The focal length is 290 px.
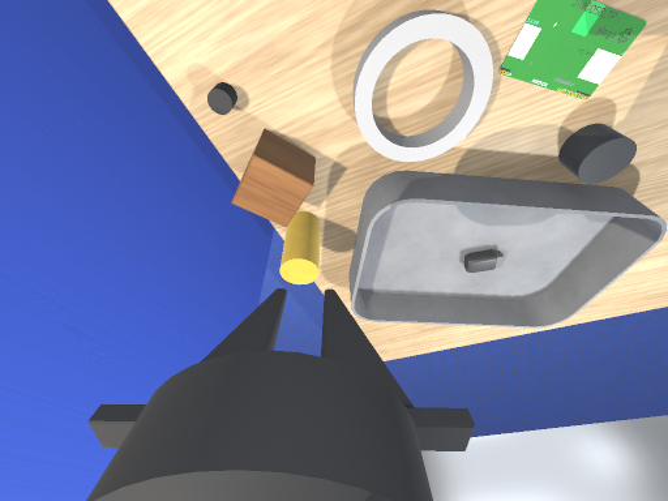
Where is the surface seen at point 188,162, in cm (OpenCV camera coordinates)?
(-37.2, -22.5, 74.5)

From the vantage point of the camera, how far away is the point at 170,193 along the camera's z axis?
0.65 meters

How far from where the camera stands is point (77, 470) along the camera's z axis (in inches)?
14.47

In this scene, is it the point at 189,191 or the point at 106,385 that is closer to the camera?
the point at 106,385

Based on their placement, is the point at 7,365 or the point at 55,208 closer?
the point at 7,365

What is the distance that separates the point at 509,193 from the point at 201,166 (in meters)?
0.76

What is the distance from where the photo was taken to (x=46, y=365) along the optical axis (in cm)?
36.8

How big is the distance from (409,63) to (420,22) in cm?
3.6

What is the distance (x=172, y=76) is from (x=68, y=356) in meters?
0.40

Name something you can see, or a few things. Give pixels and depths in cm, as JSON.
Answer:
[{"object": "plug", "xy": [483, 261], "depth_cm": 35.3}, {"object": "block", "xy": [275, 179], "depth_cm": 23.5}, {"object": "card", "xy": [570, 46], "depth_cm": 21.8}, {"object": "tray", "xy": [530, 243], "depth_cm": 35.6}, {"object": "cylinder", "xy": [302, 249], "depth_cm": 27.8}, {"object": "cap", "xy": [222, 98], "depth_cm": 22.4}]

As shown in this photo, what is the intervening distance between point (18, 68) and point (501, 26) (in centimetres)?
64.8

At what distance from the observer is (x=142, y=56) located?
0.70 m

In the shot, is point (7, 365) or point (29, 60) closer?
point (7, 365)

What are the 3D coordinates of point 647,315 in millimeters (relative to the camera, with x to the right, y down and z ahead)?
(1914, 394, 1777)

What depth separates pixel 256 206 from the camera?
9.98 inches

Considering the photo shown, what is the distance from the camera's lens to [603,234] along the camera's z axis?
347 millimetres

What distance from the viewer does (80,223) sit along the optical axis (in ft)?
1.50

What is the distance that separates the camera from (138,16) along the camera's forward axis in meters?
0.20
